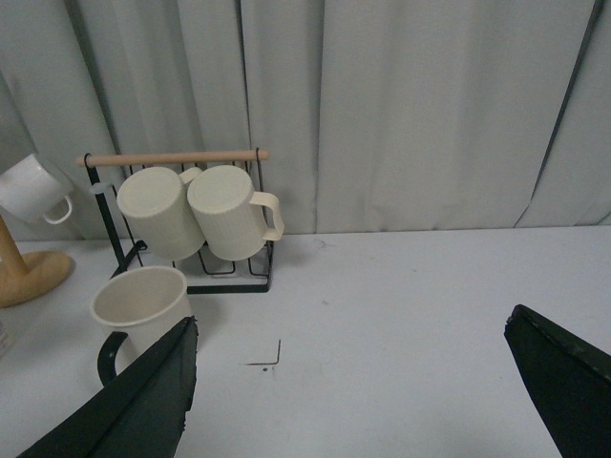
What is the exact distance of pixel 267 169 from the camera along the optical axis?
568 millimetres

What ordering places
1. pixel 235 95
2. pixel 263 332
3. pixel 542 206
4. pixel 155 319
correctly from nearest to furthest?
pixel 155 319 → pixel 263 332 → pixel 235 95 → pixel 542 206

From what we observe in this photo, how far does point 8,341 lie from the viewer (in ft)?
1.476

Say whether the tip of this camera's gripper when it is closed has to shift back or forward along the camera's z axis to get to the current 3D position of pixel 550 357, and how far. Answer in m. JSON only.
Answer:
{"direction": "back", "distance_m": 0.018}

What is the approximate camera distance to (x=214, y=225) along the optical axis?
43.3cm

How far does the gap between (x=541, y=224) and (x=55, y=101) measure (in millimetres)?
764

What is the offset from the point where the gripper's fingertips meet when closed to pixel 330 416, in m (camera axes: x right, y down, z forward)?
(0.016, 0.154, 0.265)

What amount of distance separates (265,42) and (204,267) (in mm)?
307

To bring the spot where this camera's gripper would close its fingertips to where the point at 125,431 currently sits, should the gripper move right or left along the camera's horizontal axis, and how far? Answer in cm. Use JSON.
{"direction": "left", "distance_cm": 4.0}

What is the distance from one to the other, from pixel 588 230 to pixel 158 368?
0.763m

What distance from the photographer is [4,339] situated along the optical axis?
44.4 cm

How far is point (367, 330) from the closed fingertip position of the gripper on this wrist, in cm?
37.8

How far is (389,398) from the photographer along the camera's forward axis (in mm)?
380

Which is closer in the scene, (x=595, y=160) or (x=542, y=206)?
(x=595, y=160)

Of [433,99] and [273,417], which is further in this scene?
[433,99]

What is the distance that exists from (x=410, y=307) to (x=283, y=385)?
0.650 ft

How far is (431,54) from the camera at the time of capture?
1.571 feet

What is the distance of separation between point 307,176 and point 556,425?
51.2 cm

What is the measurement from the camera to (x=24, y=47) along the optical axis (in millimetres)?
461

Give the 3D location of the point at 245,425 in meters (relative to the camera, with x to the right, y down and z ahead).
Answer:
(-0.057, 0.182, 0.359)

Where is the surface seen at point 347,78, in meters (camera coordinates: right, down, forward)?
(0.054, -0.199, 0.486)

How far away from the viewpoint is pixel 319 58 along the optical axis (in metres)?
0.483

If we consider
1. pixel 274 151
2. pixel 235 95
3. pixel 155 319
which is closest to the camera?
pixel 155 319

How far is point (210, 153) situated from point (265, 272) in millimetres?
184

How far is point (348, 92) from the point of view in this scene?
496 millimetres

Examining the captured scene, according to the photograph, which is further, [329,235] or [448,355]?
[329,235]

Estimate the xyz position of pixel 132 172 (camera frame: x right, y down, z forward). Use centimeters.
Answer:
(-24.5, -8.7, 53.5)
